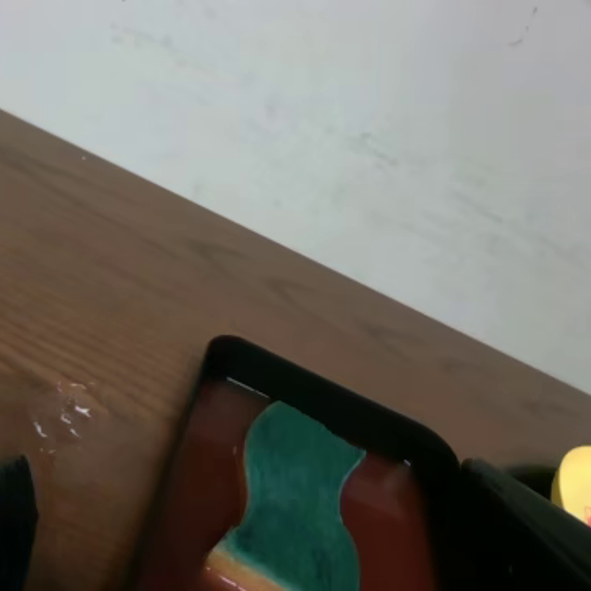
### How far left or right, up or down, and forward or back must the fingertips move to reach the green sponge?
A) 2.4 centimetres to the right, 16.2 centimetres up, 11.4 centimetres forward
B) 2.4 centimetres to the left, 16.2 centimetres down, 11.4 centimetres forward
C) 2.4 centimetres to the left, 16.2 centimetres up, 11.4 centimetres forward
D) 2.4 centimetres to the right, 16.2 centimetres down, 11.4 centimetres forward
D

